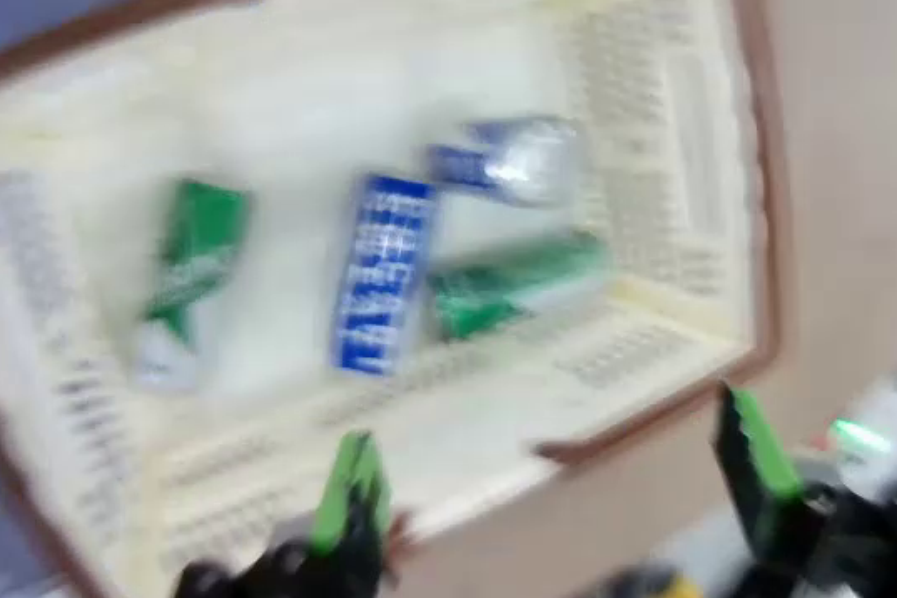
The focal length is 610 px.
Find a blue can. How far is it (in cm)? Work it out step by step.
Pixel: (385, 273)
Opposite edges: (364, 374), (402, 177)
Span in pixels = √((402 - 364)² + (374 - 177)²) = 201 px
Physical span ≈ 13.3 cm
Distance = focal length · physical span / span in pixels = 610 · 13.3 / 201 = 40.4 cm
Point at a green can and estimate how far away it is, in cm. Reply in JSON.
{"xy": [187, 273], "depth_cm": 34.2}
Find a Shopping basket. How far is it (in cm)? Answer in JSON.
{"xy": [717, 164], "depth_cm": 31.9}
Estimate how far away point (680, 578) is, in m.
0.838
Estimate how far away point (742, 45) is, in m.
0.280
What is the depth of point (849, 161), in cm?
66.4
